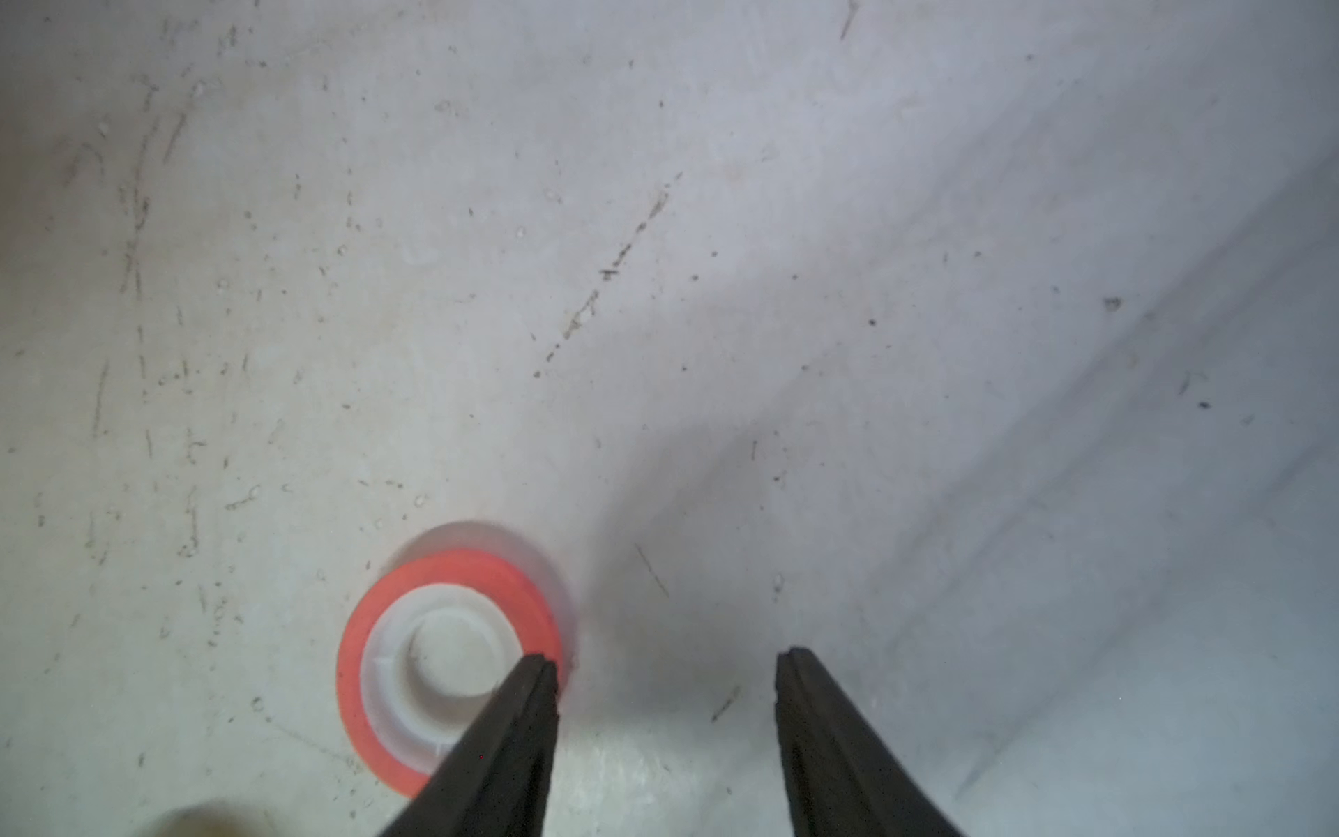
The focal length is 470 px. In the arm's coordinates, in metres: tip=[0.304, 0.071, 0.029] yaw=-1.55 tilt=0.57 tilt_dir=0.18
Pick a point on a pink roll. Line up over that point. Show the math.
Pink roll: pixel (441, 569)
Spot straight below the gripper: (671, 643)
Gap right in the picture: about -0.053 m
Gap up in the picture: about 0.017 m
Picture right, in the arm's axes = (cos(yaw), sin(yaw)) = (cos(-1.55), sin(-1.55)) = (0.021, -1.000)
Picture up, in the arm's axes = (-sin(yaw), cos(yaw)) = (1.000, 0.021)
Move = gap right * picture right + gap up * picture up = -0.053 * (0.021, -1.000) + 0.017 * (1.000, 0.021) = (0.016, 0.053) m
Goal = tip + move = (0.304, 0.071) + (0.016, 0.053) = (0.320, 0.124) m
Distance to move = sqrt(0.016^2 + 0.053^2) = 0.055 m
Lined up already (within 0.02 m)? 0.055 >= 0.02, so no
